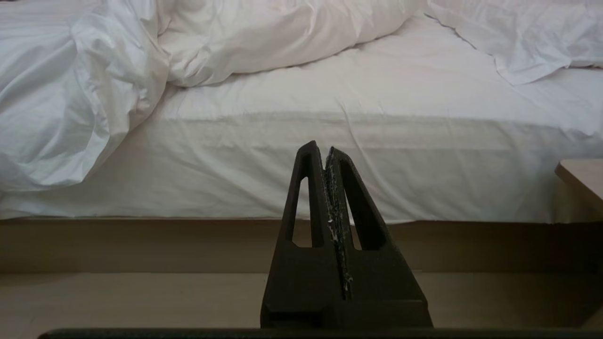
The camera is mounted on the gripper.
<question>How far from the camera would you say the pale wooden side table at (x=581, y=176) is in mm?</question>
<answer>463 mm.</answer>
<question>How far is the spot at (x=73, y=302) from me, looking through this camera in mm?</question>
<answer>817 mm.</answer>
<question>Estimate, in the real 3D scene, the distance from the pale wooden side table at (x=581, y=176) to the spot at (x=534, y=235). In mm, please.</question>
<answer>418 mm.</answer>
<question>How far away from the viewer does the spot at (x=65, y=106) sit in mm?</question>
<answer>477 mm.</answer>
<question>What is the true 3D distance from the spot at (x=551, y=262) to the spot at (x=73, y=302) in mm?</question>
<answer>1352 mm.</answer>
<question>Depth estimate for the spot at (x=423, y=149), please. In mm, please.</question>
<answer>529 mm.</answer>
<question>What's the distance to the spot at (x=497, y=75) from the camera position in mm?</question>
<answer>585 mm.</answer>
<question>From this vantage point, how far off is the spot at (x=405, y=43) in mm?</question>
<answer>765 mm.</answer>
